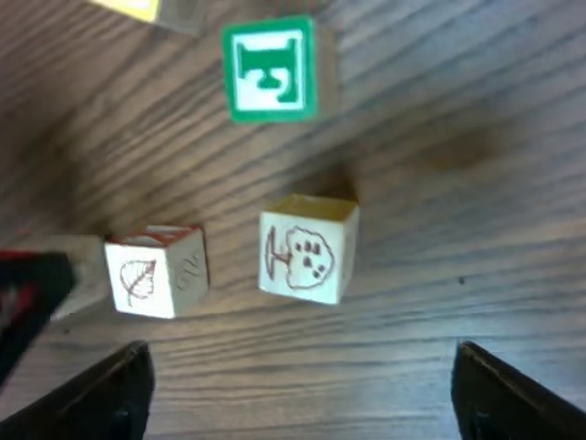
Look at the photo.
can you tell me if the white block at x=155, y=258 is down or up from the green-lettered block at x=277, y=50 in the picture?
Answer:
down
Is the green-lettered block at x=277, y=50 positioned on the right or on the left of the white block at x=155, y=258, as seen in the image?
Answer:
right
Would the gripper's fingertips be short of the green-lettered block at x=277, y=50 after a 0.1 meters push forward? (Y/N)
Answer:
N
